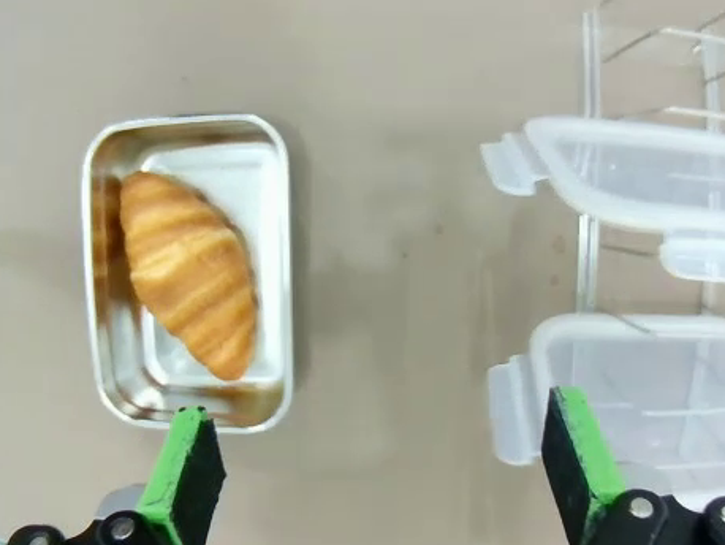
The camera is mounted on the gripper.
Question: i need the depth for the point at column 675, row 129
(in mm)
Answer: Maybe 318mm.

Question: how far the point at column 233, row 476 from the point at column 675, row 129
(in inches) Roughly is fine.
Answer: About 15in, straight-line.

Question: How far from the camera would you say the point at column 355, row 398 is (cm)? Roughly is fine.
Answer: About 38cm.

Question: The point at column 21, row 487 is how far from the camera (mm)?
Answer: Around 418mm.

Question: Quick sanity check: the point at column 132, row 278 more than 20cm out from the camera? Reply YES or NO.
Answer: YES

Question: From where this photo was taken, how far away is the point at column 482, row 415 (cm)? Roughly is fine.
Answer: I'd estimate 38cm.

